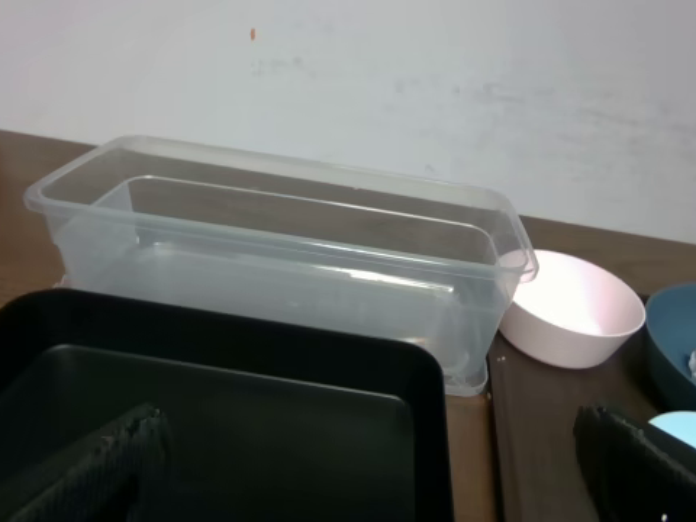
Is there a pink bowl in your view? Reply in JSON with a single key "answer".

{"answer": "yes"}

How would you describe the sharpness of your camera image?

Slightly soft, but clear enough

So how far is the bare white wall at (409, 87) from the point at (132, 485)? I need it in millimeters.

about 541 mm

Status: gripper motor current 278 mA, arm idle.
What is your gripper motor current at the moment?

My gripper motor current is 278 mA.

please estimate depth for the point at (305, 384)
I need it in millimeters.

about 320 mm

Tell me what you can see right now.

A clear plastic tub stands behind a black tray on a brown wooden surface, with a pale pink bowl and a blue container to the right and a white wall behind.

